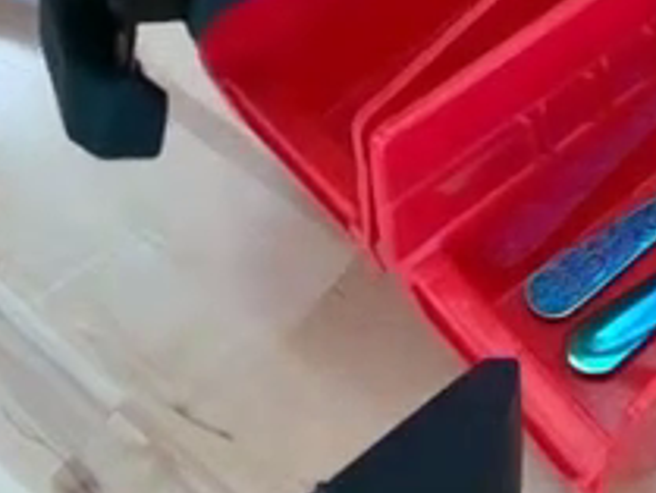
How far does the point at (563, 32) lie from the point of view of this shot?
[A] 0.966 m
[B] 0.512 m
[C] 0.143 m
[D] 0.271 m
[D]
Find the depth of the point at (130, 325).
[A] 0.394 m
[B] 0.572 m
[A]
What's the distance between the point at (563, 32) and the point at (619, 142)?
[A] 0.110 m
[B] 0.076 m
[B]
What distance separates the point at (368, 284) from the point at (130, 325)?
[A] 0.088 m
[B] 0.356 m
[C] 0.177 m
[A]
